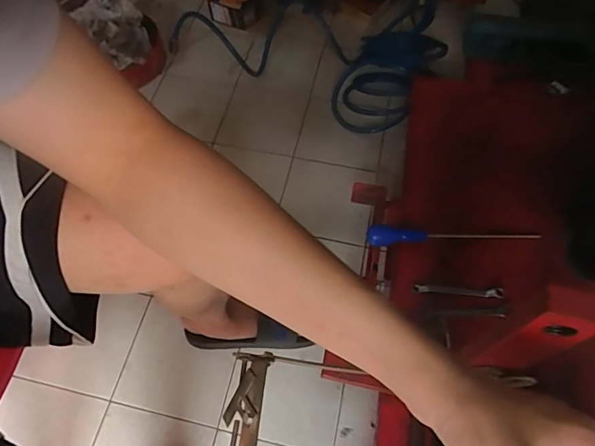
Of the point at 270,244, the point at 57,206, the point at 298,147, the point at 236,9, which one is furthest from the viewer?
the point at 236,9

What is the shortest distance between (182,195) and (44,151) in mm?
86

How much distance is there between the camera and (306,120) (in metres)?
1.043

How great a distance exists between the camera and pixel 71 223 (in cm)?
33.8

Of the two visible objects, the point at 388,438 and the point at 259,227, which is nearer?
the point at 259,227

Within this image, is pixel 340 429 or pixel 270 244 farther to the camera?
pixel 340 429

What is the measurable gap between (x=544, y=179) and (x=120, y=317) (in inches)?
32.18

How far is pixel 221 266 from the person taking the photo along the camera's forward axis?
0.282 meters

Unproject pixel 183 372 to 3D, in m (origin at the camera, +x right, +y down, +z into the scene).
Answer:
(-0.207, 0.270, 0.783)

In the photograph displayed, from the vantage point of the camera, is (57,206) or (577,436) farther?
(57,206)

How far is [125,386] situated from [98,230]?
544 millimetres

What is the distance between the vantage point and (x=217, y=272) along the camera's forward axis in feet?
0.953

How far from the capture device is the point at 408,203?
0.835 meters

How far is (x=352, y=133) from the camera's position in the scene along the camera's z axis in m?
1.018

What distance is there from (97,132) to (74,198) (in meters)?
0.102

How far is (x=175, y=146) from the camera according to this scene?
0.284 metres

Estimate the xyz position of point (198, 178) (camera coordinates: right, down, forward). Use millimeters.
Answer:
(-65, -29, 281)

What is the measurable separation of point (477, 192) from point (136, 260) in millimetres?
652

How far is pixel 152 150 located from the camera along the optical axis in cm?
27.7

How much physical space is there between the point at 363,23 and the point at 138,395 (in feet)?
3.491

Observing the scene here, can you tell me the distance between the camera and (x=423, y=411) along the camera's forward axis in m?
0.256

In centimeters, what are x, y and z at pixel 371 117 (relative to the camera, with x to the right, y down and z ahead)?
(17.4, -24.8, 102.5)

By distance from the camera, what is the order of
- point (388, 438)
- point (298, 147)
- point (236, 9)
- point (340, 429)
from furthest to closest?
1. point (236, 9)
2. point (298, 147)
3. point (340, 429)
4. point (388, 438)
